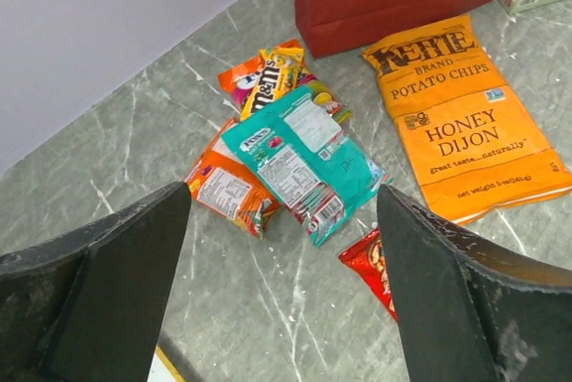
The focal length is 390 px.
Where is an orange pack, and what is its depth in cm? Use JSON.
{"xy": [230, 193], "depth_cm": 46.9}
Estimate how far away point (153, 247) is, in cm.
11.2
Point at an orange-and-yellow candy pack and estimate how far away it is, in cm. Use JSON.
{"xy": [270, 79], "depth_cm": 52.0}
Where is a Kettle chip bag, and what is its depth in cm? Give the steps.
Position in the image: (467, 118)
Opposite edges: (403, 146), (517, 97)
Size in the image = √((517 − 403)² + (146 − 97)²) = 124 px
True size ≈ 16.4 cm
Distance = focal length × true size ÷ size in the image = 390 × 16.4 ÷ 124 = 51.6 cm
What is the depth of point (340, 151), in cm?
48.6
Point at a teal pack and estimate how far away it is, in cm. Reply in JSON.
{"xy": [303, 159], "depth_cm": 46.7}
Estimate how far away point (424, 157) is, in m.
0.493
